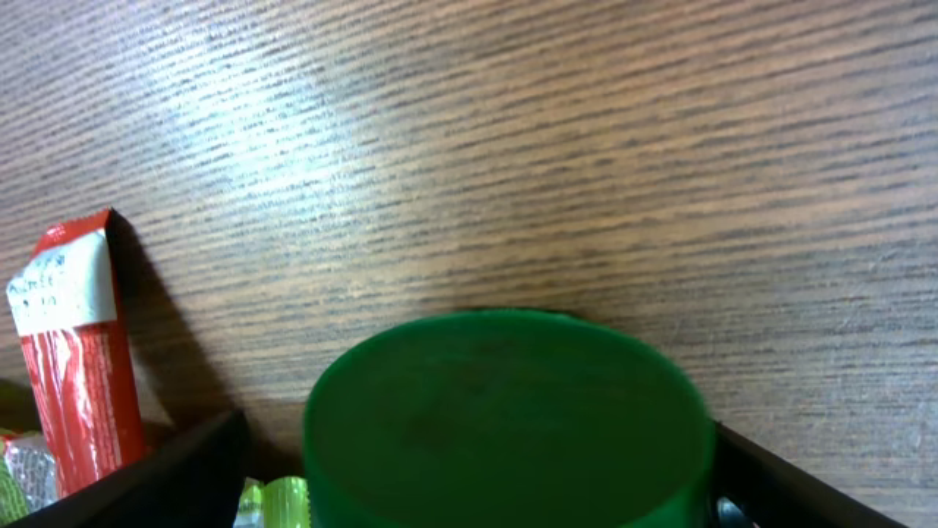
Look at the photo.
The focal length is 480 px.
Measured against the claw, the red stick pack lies left.
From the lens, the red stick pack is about 12.3cm away.
